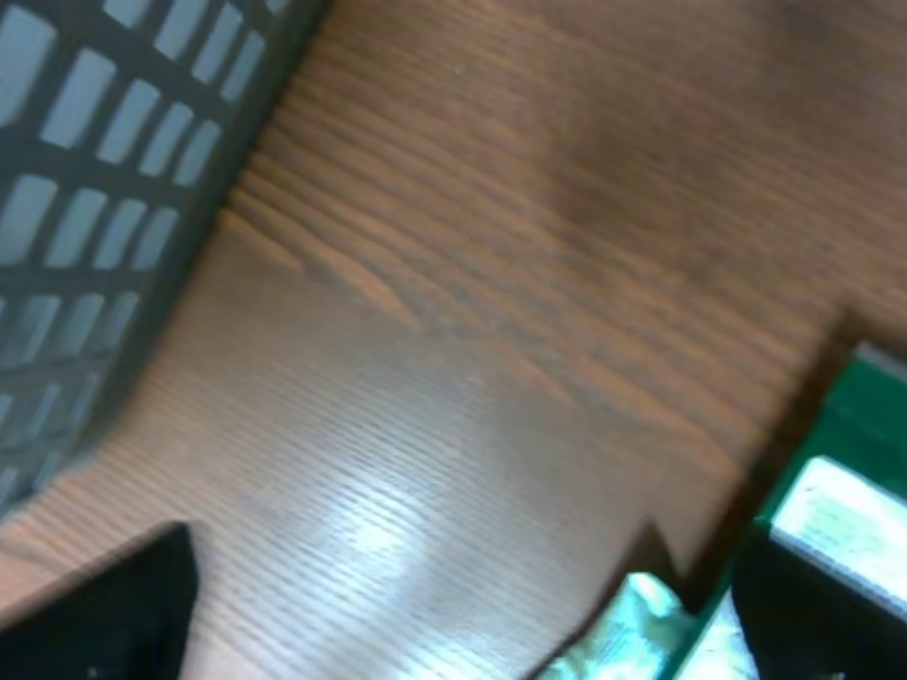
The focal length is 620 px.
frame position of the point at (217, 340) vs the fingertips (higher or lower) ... Higher.
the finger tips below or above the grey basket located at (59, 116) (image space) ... Below.
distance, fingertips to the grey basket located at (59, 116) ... 151 mm.
